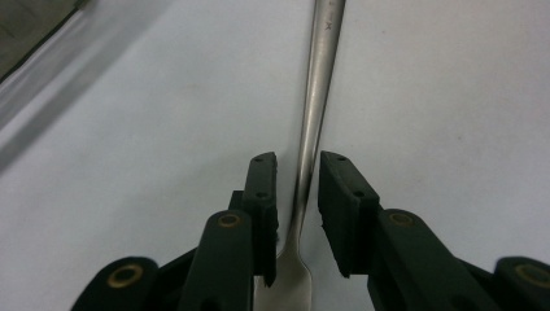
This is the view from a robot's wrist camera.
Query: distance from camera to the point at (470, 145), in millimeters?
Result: 120
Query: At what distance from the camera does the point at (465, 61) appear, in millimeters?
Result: 123
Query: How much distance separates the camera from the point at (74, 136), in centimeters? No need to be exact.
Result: 11
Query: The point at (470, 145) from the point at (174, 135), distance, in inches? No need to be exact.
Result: 5
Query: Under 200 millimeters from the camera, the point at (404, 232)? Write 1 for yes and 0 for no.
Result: 1
